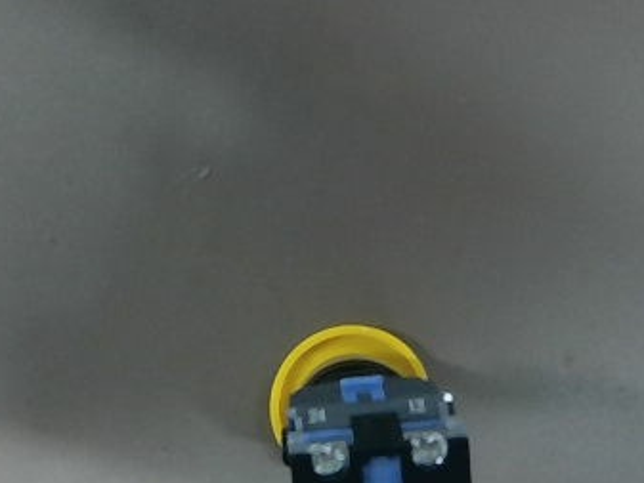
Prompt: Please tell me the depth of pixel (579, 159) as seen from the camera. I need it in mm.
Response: 217 mm

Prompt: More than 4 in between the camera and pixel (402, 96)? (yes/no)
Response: yes

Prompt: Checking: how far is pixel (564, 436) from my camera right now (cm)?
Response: 22.5 cm

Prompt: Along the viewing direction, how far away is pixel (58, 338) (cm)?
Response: 21.5 cm

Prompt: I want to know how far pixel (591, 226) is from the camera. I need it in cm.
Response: 21.9 cm

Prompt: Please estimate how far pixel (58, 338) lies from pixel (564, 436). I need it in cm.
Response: 12.7 cm

